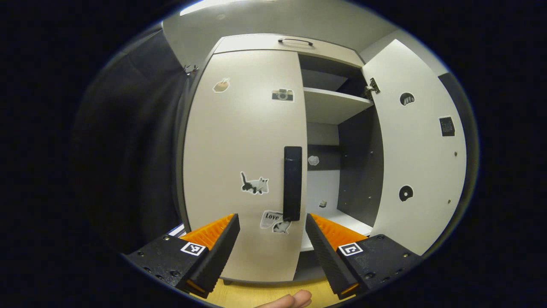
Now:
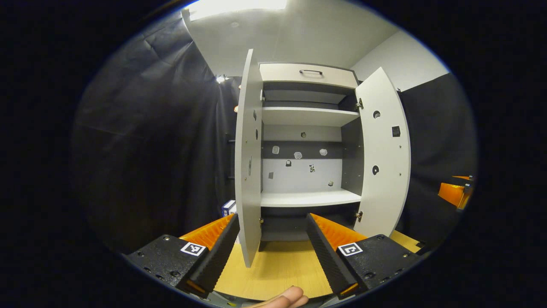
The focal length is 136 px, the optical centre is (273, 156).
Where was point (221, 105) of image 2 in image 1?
[184, 98]
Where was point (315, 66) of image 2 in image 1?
[301, 38]
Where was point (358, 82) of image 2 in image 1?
[364, 61]
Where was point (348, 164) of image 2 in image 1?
[349, 177]
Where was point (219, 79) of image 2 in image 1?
[187, 70]
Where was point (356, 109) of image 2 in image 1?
[367, 95]
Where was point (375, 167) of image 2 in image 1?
[405, 188]
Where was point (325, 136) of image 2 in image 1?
[314, 137]
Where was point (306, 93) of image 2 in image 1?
hidden
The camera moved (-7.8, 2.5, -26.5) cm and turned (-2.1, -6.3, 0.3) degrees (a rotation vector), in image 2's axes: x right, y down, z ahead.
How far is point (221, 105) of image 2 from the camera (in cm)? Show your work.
In image 1: (184, 98)
Lens distortion: too large to triangulate
Estimated depth ≈ 100.8 cm
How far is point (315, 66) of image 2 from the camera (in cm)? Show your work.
In image 1: (301, 38)
Lens distortion: too large to triangulate
Estimated depth ≈ 53.2 cm
